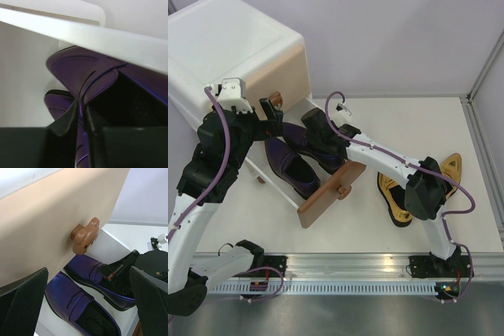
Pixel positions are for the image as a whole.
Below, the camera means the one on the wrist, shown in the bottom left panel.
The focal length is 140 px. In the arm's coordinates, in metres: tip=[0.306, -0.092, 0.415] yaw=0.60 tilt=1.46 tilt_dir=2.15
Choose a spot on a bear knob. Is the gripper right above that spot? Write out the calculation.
Bear knob: pixel (85, 235)
Going straight down, the gripper lands at: (70, 310)
Error right in the picture ~ -0.001 m
Error up in the picture ~ 0.059 m
Picture right, in the arm's axes = (cos(yaw), sin(yaw)) = (cos(0.60), sin(0.60)) = (0.825, 0.565)
Picture up, in the arm's axes = (-sin(yaw), cos(yaw)) = (-0.565, 0.825)
Move = error right * picture right + error up * picture up = -0.001 * (0.825, 0.565) + 0.059 * (-0.565, 0.825) = (-0.034, 0.048) m
Target = tip + move = (0.306, -0.092) + (-0.034, 0.048) = (0.272, -0.044) m
Distance to move = sqrt((-0.034)**2 + 0.048**2) = 0.059 m
Lined up (within 0.02 m)? 0.059 >= 0.02, so no
